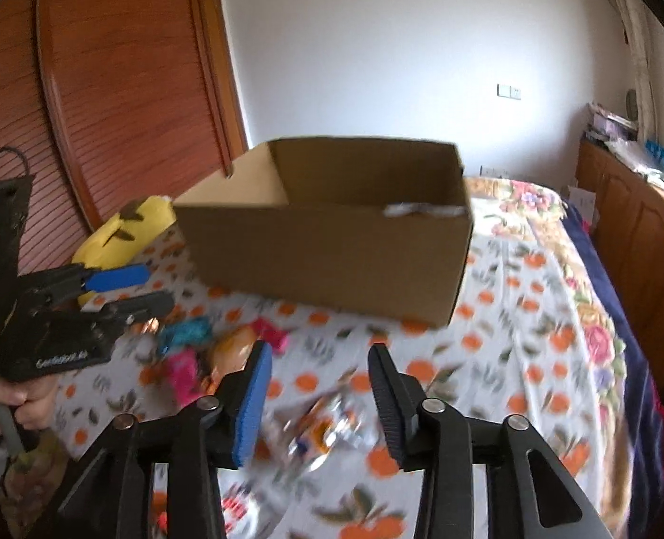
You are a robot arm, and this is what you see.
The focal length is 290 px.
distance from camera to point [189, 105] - 91.6 centimeters
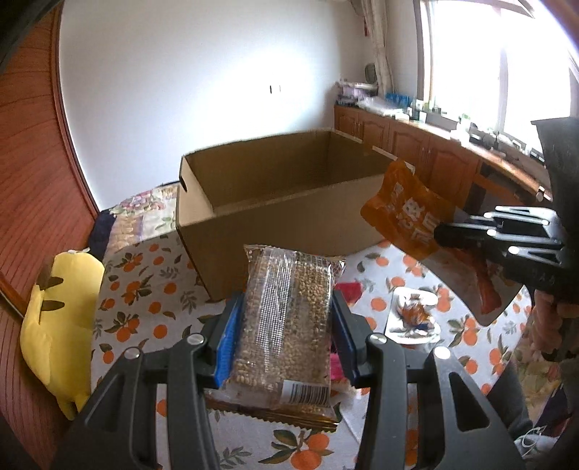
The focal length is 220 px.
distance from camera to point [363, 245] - 31.9 centimeters
